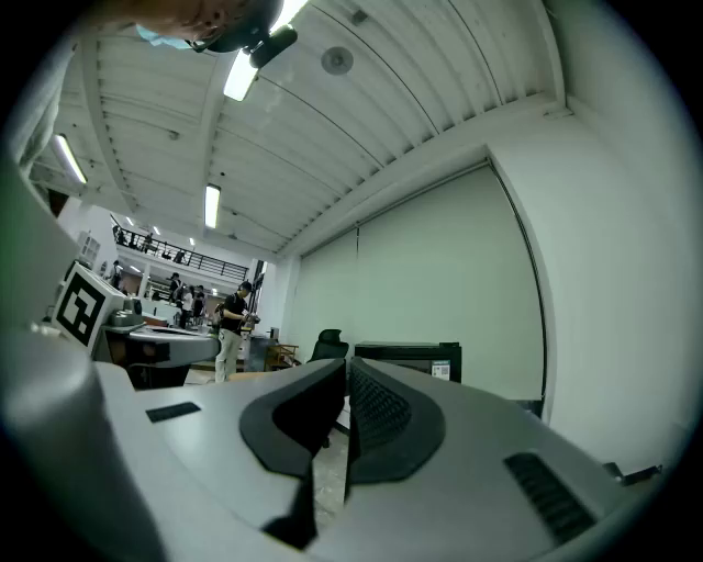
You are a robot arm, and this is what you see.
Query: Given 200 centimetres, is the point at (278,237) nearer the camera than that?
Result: No.
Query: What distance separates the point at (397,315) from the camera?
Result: Roughly 152 centimetres.
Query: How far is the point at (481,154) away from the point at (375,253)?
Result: Roughly 151 centimetres.
